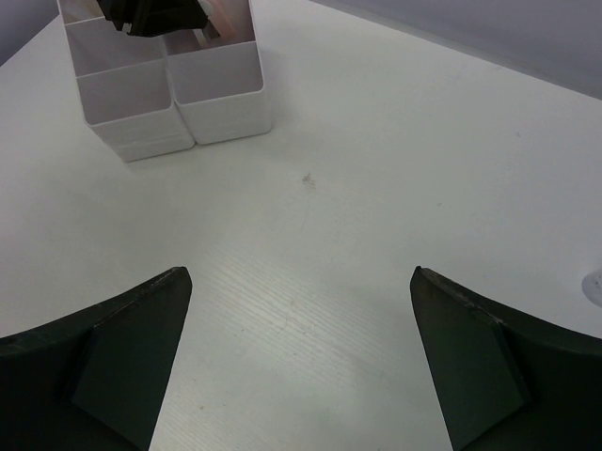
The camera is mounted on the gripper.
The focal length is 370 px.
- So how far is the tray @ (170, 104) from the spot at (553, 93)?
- approx. 0.441 metres
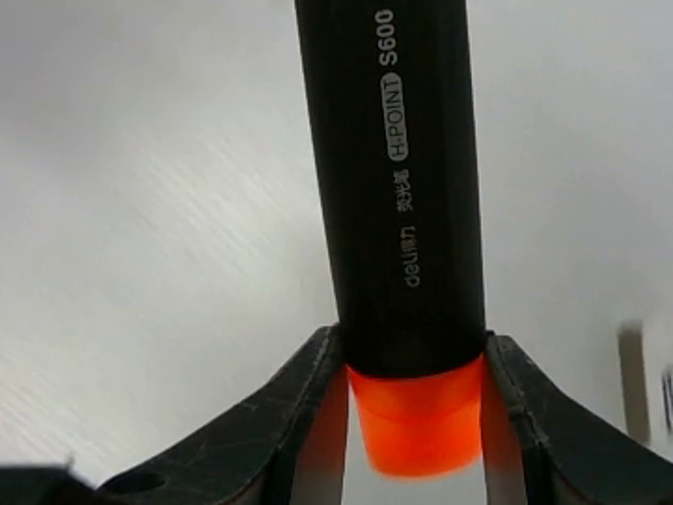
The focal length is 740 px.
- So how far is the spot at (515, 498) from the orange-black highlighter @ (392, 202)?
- approx. 0.056 metres
